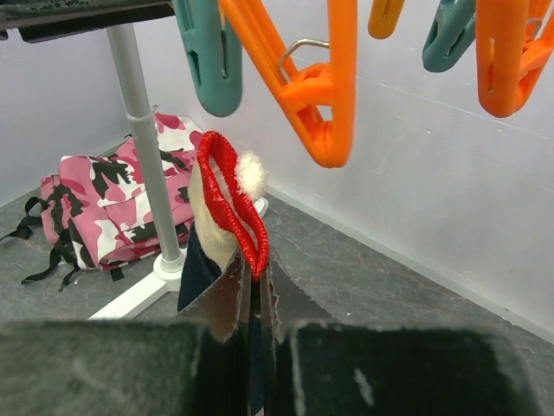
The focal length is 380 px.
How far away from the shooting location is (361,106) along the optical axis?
19.95 inches

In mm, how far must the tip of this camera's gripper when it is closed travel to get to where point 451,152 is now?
394

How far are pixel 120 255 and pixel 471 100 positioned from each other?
0.483 metres

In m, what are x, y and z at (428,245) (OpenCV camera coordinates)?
(0.221, 0.055, 0.553)

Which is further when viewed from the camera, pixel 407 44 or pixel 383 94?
pixel 383 94

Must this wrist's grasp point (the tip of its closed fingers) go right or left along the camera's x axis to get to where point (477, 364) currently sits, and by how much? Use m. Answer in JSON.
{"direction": "right", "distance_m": 0.025}

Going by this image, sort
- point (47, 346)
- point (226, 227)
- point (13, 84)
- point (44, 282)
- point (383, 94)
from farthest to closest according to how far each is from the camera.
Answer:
1. point (13, 84)
2. point (44, 282)
3. point (383, 94)
4. point (226, 227)
5. point (47, 346)

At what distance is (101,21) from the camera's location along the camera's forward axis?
16.3cm

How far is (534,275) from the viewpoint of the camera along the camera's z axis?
1.580 ft

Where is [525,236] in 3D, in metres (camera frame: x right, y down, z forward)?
(0.300, 0.034, 0.463)

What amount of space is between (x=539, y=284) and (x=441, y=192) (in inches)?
6.52

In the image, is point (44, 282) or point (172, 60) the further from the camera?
point (172, 60)

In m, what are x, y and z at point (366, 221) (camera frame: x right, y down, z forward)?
(0.141, 0.021, 0.600)

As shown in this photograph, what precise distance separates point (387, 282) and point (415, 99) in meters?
0.250

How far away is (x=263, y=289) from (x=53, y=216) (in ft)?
1.952

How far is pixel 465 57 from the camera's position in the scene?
0.402 meters

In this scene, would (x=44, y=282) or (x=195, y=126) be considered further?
(x=195, y=126)

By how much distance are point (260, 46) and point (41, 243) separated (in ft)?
1.968

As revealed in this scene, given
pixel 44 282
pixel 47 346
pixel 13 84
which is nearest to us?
pixel 47 346

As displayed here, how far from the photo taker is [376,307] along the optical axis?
508 millimetres

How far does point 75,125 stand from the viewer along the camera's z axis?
745mm

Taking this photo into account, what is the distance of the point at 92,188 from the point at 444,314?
1.840 feet

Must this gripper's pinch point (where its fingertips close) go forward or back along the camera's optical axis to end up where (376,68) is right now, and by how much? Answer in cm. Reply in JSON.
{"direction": "forward", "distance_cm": 31.7}

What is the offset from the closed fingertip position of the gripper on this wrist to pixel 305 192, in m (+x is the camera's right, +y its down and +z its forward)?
(0.056, -0.043, 0.502)

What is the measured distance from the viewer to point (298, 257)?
56.5 cm

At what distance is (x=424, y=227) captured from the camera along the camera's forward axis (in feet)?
1.783

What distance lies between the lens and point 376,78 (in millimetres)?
473
